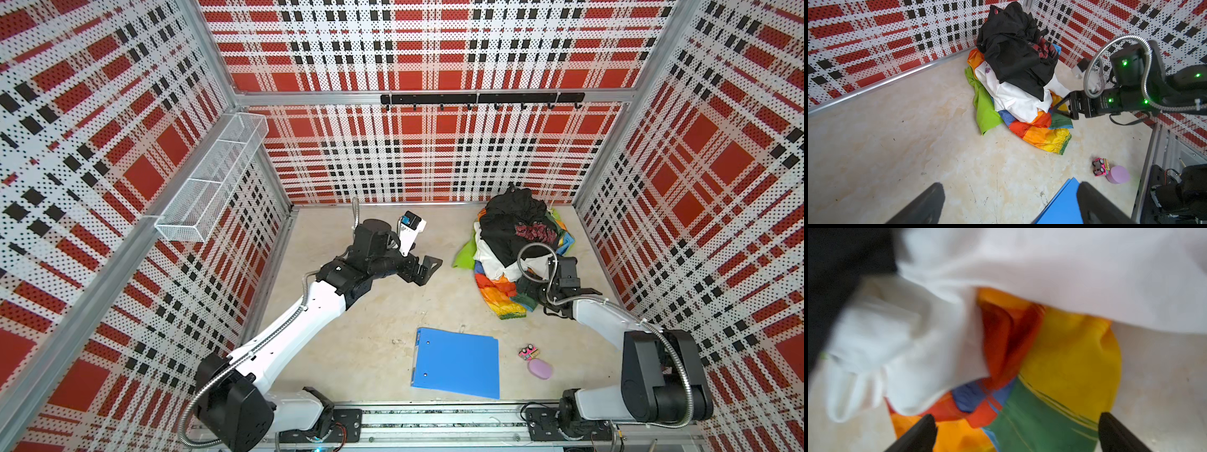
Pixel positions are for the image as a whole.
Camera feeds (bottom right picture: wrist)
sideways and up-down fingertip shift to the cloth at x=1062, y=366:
Right 2.8 cm; up 1.5 cm
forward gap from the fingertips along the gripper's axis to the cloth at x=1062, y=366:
2.6 cm
